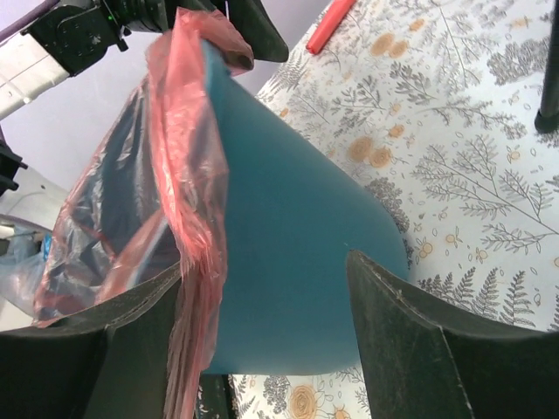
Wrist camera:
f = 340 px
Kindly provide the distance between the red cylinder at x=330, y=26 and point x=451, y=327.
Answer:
0.67 m.
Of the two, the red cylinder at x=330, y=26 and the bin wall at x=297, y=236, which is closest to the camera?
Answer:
The bin wall.
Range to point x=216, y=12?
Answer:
0.28 m.
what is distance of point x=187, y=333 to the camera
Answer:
0.12 m.
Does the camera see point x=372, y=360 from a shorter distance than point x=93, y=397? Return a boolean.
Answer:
False
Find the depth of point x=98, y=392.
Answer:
0.06 m.
